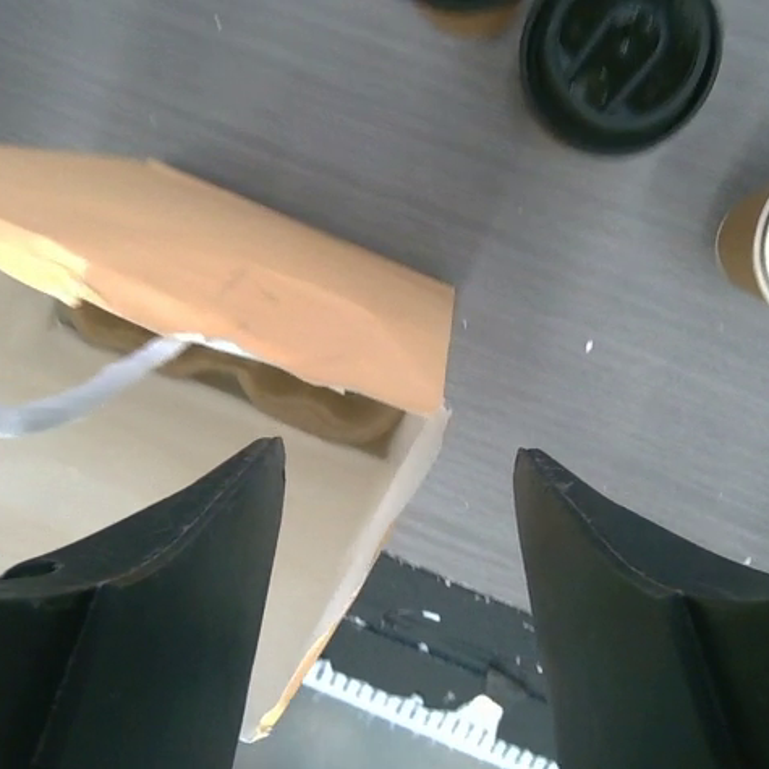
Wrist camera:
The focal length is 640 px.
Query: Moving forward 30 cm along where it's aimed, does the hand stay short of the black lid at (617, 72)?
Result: no
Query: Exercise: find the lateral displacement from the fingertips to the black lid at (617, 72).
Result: Something like 9.4 cm right.
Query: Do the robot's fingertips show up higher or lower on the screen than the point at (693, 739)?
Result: The robot's fingertips are higher in the picture.
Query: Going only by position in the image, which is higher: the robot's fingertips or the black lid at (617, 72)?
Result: The black lid at (617, 72) is higher in the image.
